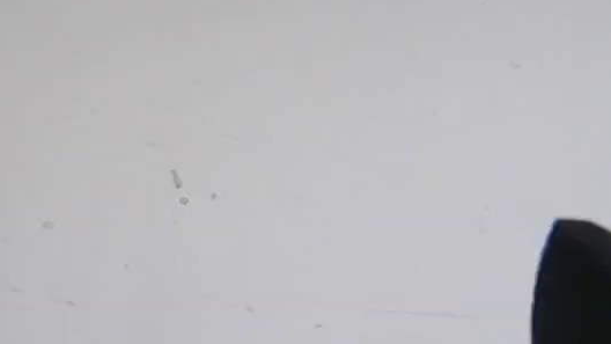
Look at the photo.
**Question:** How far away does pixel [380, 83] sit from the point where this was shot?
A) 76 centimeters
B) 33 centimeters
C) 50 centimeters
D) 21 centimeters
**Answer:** C

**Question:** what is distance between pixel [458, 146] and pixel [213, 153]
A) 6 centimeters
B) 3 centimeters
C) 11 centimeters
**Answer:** C

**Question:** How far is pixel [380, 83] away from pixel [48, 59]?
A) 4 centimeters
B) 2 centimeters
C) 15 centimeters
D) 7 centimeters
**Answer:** C

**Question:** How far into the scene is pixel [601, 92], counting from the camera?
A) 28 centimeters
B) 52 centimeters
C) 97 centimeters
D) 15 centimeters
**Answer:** B

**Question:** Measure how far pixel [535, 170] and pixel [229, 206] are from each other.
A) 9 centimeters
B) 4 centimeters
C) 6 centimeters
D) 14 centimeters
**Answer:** D

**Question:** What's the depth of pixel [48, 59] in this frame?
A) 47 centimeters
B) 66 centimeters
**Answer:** A

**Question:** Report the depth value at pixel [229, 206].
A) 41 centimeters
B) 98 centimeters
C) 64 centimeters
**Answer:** A

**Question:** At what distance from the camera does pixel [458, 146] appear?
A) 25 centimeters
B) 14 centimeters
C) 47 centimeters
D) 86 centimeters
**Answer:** C

